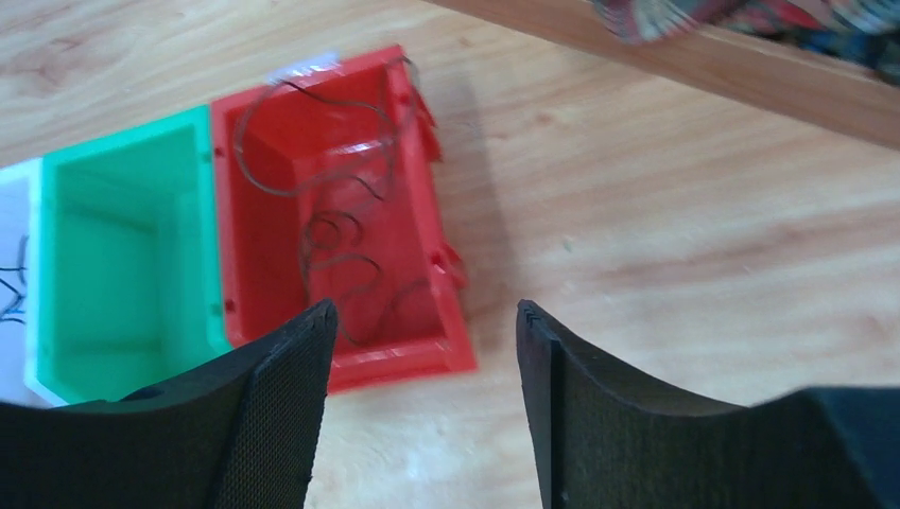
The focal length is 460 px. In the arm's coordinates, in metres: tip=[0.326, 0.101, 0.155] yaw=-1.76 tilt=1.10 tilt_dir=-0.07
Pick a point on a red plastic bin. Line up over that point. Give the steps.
Red plastic bin: at (308, 137)
Going straight down, the gripper lands at: (487, 332)
Offset right in the image ≈ -0.114 m
Offset up in the image ≈ 0.128 m
Image right, in the arm's axes = (cos(yaw), sin(yaw)) = (cos(-1.76), sin(-1.76)) = (-0.188, -0.982)
Image up, in the arm's axes = (-sin(yaw), cos(yaw)) = (0.982, -0.188)
Move = offset right * image right + offset up * image up = -0.114 * (-0.188, -0.982) + 0.128 * (0.982, -0.188) = (0.147, 0.088) m
Target = tip + move = (0.326, 0.101) + (0.147, 0.088) = (0.473, 0.189) m
Length of the move = sqrt(0.147^2 + 0.088^2) = 0.171 m
Lined up already (within 0.02 m)? 0.171 >= 0.02, so no
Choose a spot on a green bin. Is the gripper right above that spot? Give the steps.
Green bin: at (130, 328)
Going straight down, the gripper lands at: (487, 332)
Offset right in the image ≈ -0.240 m
Offset up in the image ≈ 0.002 m
Image right, in the arm's axes = (cos(yaw), sin(yaw)) = (cos(-1.76), sin(-1.76)) = (-0.188, -0.982)
Image up, in the arm's axes = (-sin(yaw), cos(yaw)) = (0.982, -0.188)
Move = offset right * image right + offset up * image up = -0.240 * (-0.188, -0.982) + 0.002 * (0.982, -0.188) = (0.047, 0.235) m
Target = tip + move = (0.326, 0.101) + (0.047, 0.235) = (0.373, 0.336) m
Length of the move = sqrt(0.047^2 + 0.235^2) = 0.240 m
Lined up (within 0.02 m)? 0.240 >= 0.02, so no
